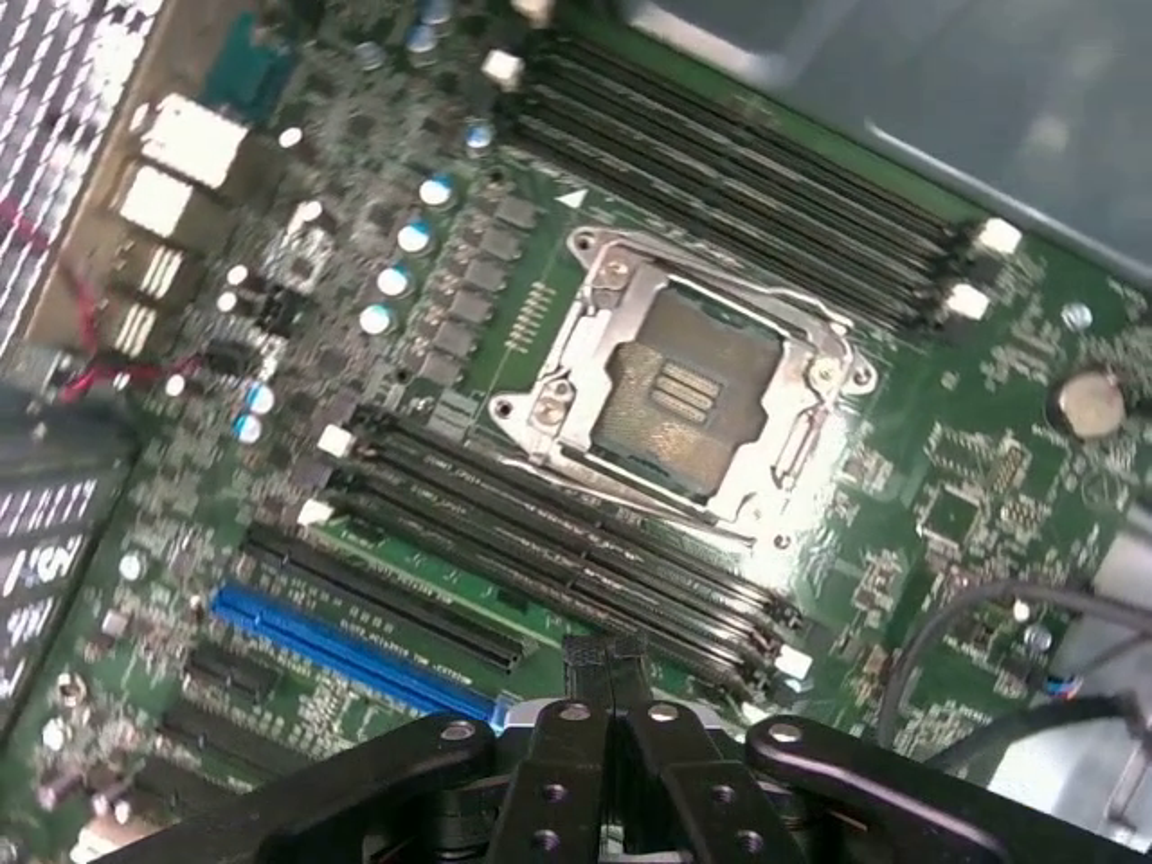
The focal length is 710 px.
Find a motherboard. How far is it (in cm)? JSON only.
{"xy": [562, 341], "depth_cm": 21.2}
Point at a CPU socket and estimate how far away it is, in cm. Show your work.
Location: (681, 396)
Edge pixels: (639, 508), (727, 273)
Size in pixels = sqrt((727 - 639)**2 + (508 - 273)**2) = 251 px
Actual size ~ 7.5 cm
Distance = focal length * actual size / size in pixels = 710 * 7.5 / 251 = 21.2 cm
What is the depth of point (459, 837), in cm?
9.5
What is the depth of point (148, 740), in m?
0.218
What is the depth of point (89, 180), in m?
0.176
